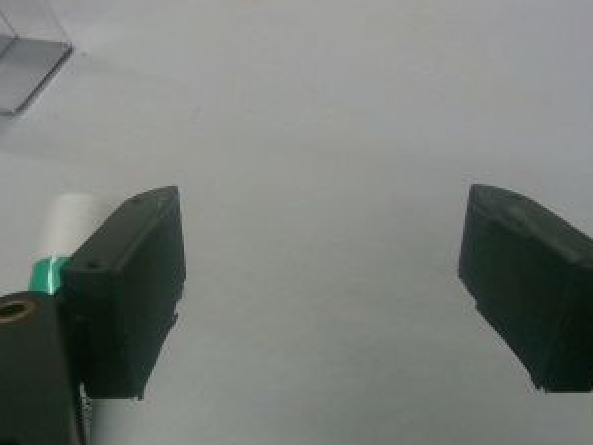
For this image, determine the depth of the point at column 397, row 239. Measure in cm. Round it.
16 cm

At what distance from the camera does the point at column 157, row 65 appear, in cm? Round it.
23 cm

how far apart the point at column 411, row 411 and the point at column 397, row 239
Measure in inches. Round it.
2 in

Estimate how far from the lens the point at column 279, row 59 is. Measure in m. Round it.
0.22 m

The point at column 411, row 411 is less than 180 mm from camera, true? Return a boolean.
True

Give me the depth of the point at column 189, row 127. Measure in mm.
202 mm

